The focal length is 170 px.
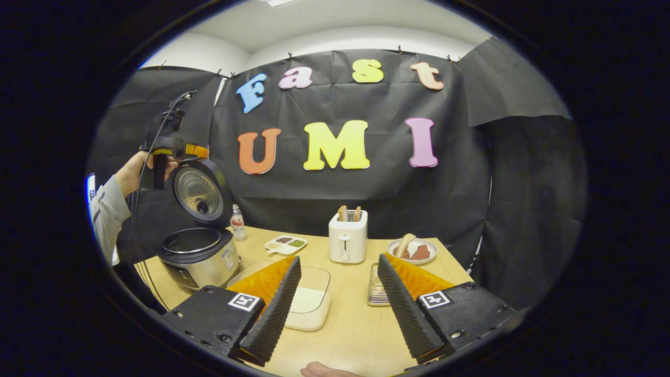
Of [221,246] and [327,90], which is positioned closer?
[221,246]

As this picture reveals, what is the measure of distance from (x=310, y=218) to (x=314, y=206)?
78 mm

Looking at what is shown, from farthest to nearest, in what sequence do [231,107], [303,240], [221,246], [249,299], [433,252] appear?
[231,107], [303,240], [433,252], [221,246], [249,299]

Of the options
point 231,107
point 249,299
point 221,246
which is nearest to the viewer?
point 249,299

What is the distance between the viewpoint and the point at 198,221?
402 millimetres

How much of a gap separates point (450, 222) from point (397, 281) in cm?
93.3

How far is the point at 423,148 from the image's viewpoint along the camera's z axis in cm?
75.8

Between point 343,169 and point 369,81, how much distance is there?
0.631 metres

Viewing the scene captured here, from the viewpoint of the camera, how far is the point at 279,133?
2.881 feet

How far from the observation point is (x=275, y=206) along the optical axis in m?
0.910

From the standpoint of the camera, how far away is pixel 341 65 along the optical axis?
2.548 ft

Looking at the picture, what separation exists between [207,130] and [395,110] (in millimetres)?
1232

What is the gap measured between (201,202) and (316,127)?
705mm

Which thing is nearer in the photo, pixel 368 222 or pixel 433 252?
pixel 433 252

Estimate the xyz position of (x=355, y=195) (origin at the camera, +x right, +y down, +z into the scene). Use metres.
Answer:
(0.098, 0.017, 0.847)

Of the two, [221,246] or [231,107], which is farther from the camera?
[231,107]

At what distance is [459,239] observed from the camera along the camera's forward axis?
0.777 meters

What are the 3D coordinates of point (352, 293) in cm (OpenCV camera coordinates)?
(4.3, 29.2, 35.5)

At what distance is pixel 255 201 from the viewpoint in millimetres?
923

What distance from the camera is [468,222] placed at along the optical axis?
745mm

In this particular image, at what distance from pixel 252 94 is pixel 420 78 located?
1.106m

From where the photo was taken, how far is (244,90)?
2.843 ft

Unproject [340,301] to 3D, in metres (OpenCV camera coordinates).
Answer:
(0.011, 0.296, 0.324)
